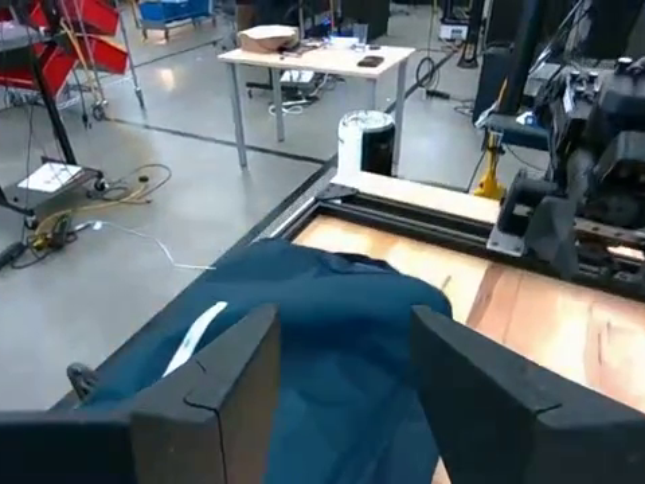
1. I want to know how far the backpack at pixel (316, 335) is from the camera.
40.5 centimetres.
2. nearer the camera? pixel (532, 50) or pixel (100, 148)
Pixel (532, 50).
3. Not the pixel distance, the real one: how far is pixel (335, 266) from the backpack at pixel (316, 335)?
9.2 centimetres.
